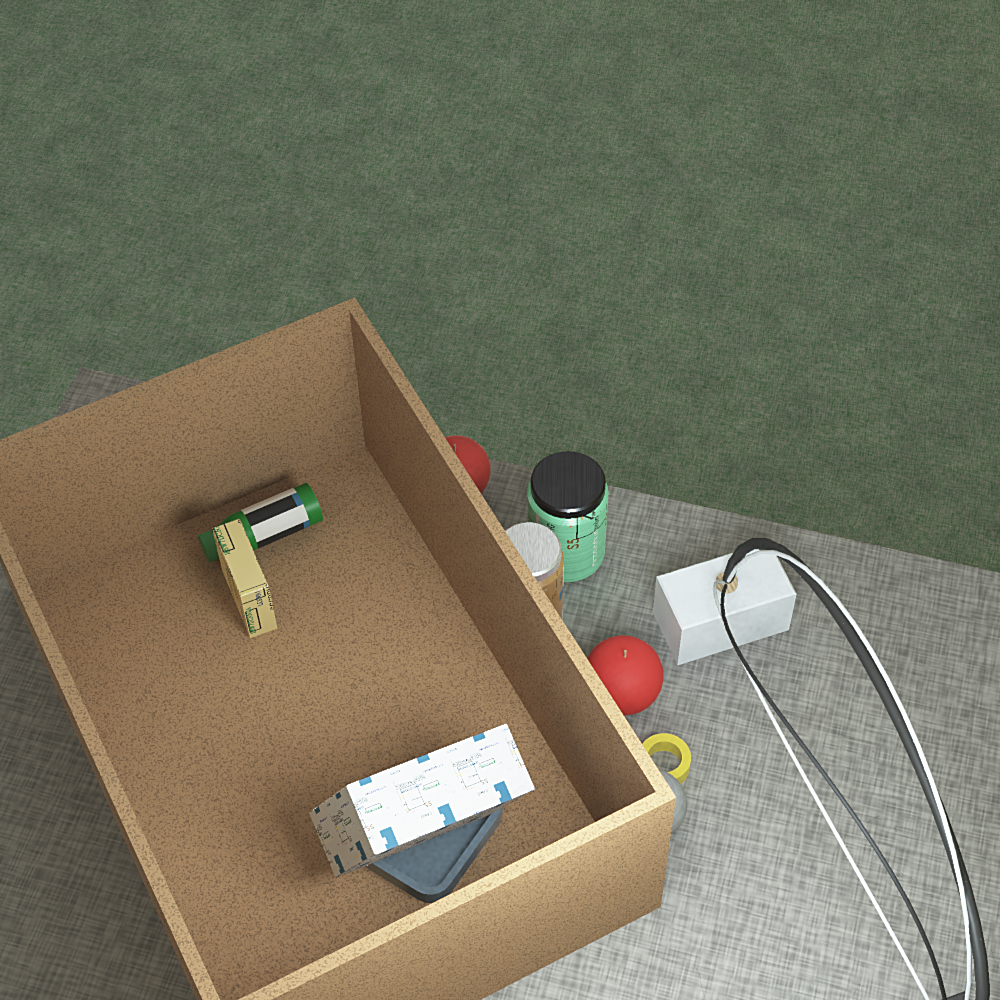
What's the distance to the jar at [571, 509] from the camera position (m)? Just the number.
1.81
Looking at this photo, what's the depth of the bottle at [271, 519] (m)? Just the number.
1.91
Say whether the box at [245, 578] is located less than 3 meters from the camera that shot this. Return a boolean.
True
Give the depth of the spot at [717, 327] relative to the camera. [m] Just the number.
2.99
